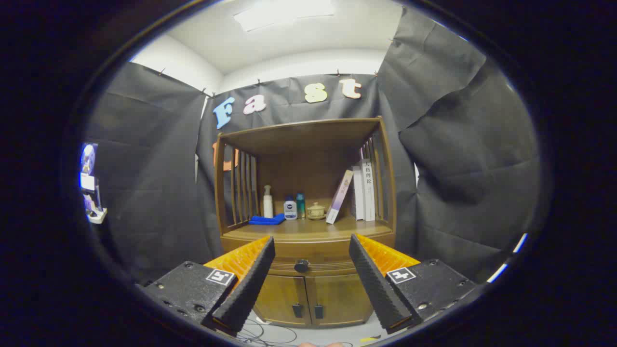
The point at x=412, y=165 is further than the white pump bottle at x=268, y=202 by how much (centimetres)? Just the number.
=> 23.1
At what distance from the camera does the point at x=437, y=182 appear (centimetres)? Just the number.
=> 69.4
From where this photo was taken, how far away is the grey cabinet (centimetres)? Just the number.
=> not in frame
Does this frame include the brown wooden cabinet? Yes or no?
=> yes
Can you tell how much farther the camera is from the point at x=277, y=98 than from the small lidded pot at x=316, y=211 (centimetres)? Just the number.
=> 64.4
